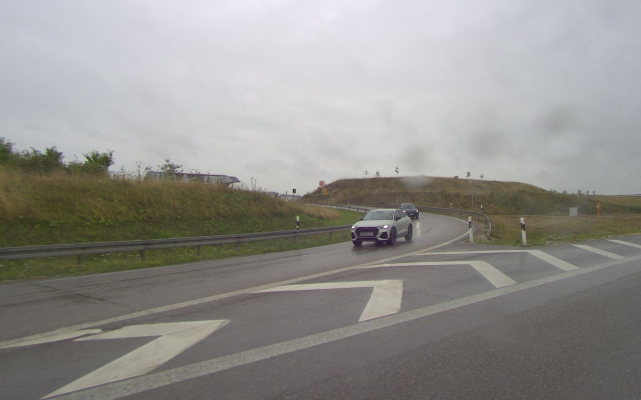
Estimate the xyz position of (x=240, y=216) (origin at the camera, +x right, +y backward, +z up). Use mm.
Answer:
(-4571, -23160, -932)

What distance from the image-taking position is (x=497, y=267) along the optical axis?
30.7ft

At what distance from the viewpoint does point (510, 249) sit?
13.1 meters

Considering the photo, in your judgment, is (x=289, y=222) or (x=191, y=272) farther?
(x=289, y=222)

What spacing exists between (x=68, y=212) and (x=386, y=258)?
12.6 metres

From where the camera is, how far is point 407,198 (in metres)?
67.6

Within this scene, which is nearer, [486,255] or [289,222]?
[486,255]

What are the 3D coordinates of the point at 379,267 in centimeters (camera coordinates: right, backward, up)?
(138, -938, -150)

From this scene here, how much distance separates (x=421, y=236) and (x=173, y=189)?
13.2 metres

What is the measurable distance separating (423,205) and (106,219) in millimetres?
47614

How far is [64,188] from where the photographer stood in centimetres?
1714

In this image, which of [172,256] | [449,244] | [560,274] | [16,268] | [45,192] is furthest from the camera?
[45,192]

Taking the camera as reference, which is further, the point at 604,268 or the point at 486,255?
the point at 486,255

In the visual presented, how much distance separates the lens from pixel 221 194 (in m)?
24.4

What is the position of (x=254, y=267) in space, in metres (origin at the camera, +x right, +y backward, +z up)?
(-1.70, -10.38, -1.66)

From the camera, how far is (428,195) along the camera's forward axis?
6336cm

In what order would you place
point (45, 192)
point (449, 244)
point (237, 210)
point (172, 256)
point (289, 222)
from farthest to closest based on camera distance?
point (289, 222)
point (237, 210)
point (45, 192)
point (449, 244)
point (172, 256)

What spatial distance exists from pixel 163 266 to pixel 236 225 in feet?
35.1

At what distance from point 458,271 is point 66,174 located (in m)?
19.3

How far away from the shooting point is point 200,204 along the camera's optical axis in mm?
21898

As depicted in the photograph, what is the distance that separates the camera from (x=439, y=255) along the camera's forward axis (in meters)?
11.7

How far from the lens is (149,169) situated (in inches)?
894

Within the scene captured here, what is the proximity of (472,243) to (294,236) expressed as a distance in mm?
8520
